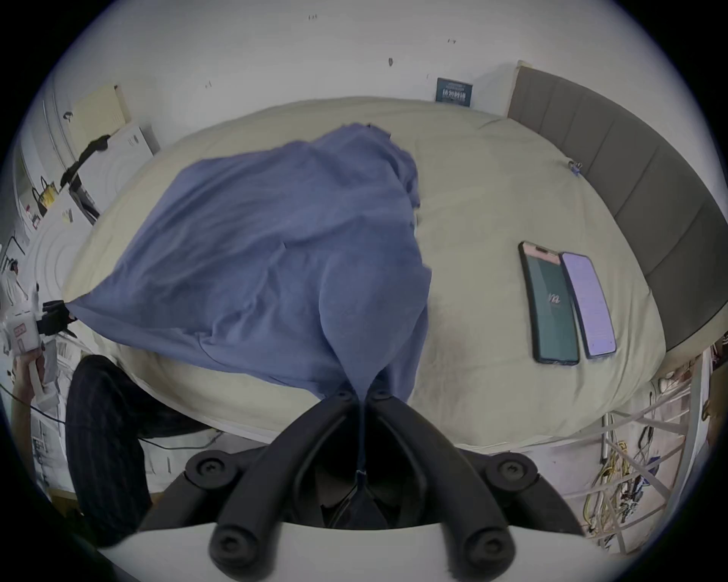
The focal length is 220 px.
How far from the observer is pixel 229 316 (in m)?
0.20

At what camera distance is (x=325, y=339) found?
0.18 metres

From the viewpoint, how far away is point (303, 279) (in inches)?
8.29

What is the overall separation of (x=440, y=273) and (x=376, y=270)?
0.08 metres

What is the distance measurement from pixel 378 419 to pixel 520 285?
0.781 feet

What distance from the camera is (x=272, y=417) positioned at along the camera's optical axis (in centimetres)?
16.7

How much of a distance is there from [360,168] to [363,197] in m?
0.07

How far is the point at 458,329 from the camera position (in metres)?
0.20

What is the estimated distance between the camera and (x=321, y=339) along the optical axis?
0.18 metres

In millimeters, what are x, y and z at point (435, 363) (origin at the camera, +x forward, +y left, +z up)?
(182, -65, -65)

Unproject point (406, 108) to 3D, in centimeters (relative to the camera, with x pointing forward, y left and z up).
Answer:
(54.5, -14.4, 62.0)

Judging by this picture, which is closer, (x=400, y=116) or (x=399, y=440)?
(x=399, y=440)

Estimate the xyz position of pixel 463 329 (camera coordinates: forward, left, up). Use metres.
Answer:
(0.195, -0.098, -0.037)

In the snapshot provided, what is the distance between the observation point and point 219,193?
1.032 ft

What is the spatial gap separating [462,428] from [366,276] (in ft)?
0.55

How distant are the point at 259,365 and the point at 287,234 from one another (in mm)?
152

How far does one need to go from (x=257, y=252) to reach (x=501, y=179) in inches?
16.47

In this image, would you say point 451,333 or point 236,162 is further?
point 236,162

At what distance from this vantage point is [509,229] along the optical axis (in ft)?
0.84

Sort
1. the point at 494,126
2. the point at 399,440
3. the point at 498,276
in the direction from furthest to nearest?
the point at 494,126 → the point at 498,276 → the point at 399,440

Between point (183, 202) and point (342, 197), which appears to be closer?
point (342, 197)

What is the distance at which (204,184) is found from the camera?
330mm

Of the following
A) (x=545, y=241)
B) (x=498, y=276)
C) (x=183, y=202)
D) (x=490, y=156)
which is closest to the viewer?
(x=498, y=276)
